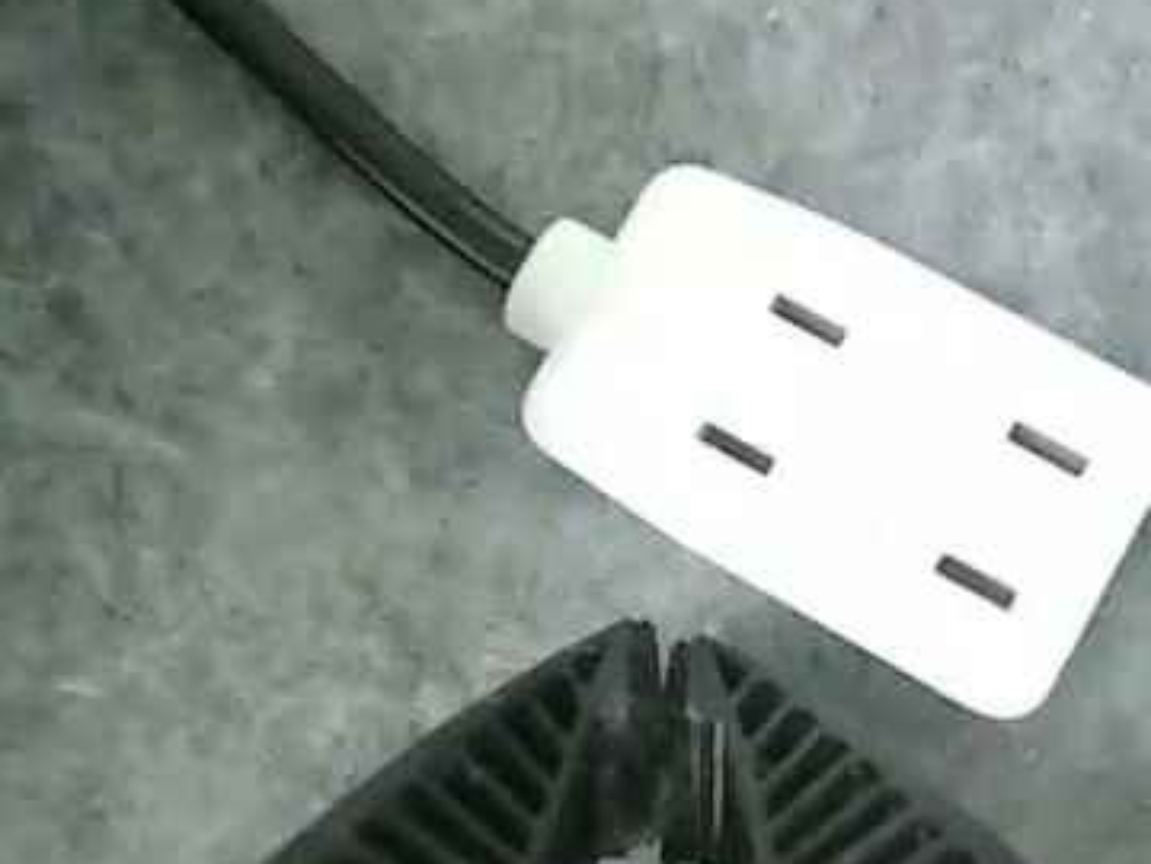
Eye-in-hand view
(1) Where should a robot be, left or right of the white plug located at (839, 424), to push it away from the side edge of the picture it's nearest?
Solution: right
(2) Which of the image's two halves, left or right, should you print if you want the white plug out of the print?
Solution: left
